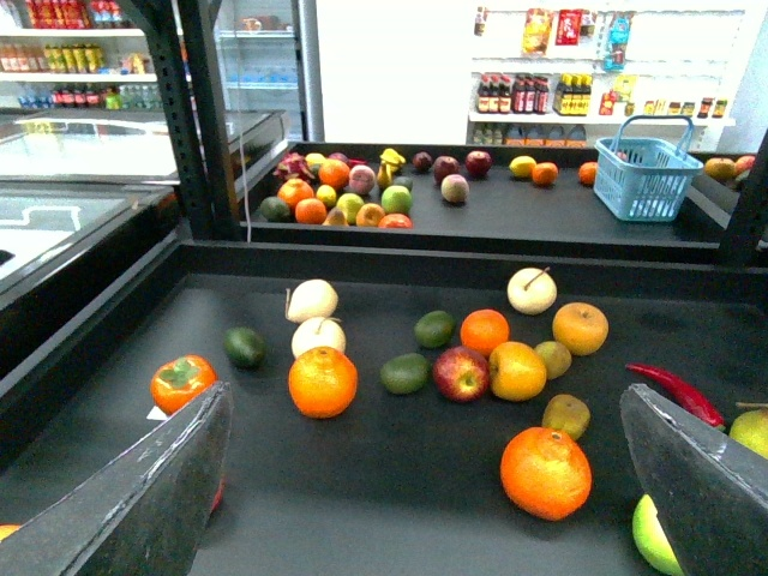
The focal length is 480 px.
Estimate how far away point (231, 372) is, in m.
0.763
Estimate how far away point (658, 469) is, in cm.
8.9
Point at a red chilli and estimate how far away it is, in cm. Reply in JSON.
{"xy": [675, 390], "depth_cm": 70.4}
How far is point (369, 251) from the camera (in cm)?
97.9
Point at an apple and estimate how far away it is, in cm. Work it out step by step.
Pixel: (462, 372)
Edge pixels: (453, 348), (470, 400)
Span in pixels = sqrt((470 - 453)**2 + (400 - 348)**2) = 55 px
Actual span ~ 7.7 cm
Distance = focal length * actual span / span in pixels = 480 * 7.7 / 55 = 67.2 cm
